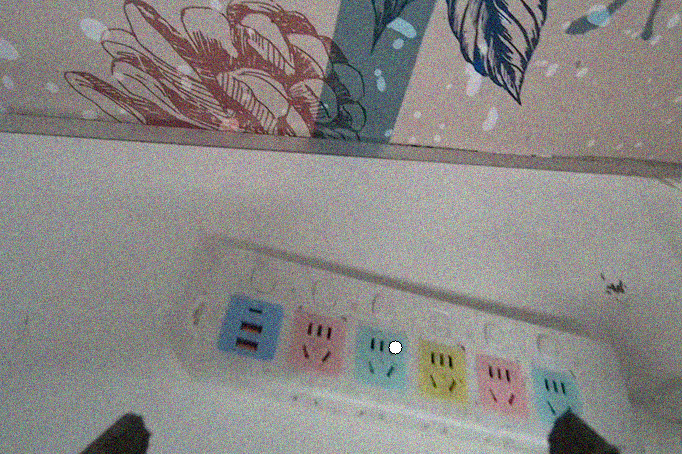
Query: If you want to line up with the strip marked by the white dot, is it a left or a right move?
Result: right
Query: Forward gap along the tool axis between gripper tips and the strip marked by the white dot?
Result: 13.9cm
